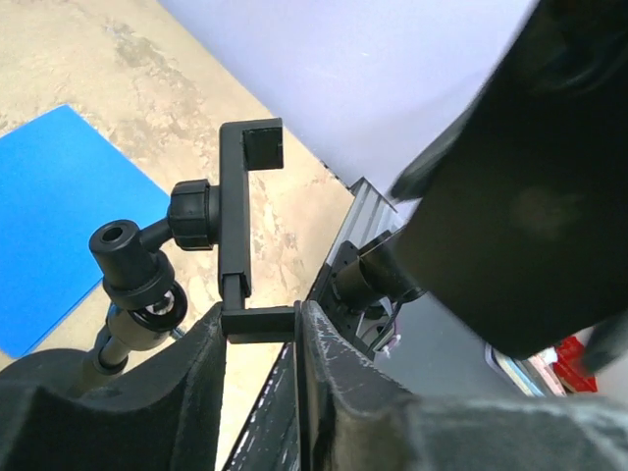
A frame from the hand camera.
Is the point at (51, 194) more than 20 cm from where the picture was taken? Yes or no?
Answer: yes
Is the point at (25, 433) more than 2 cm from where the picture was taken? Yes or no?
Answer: yes
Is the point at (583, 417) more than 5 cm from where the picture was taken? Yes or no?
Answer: no
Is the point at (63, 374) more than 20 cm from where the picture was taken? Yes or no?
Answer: yes
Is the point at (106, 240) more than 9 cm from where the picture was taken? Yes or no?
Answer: yes
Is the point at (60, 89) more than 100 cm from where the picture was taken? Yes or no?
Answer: no
